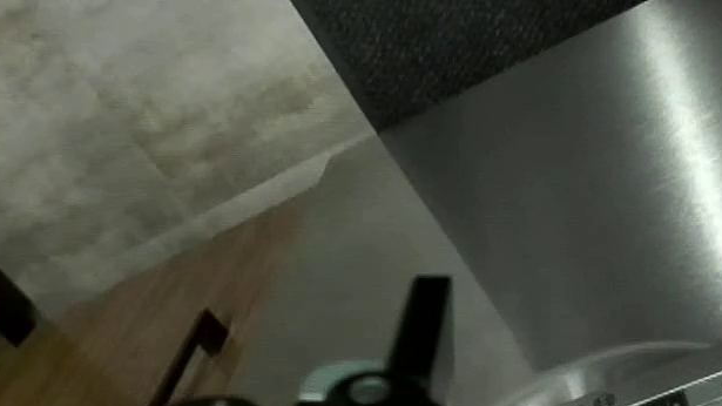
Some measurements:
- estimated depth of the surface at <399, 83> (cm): 112
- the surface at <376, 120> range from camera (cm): 115
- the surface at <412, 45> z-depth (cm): 109
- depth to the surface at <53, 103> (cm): 122
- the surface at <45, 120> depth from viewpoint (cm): 123
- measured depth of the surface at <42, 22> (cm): 117
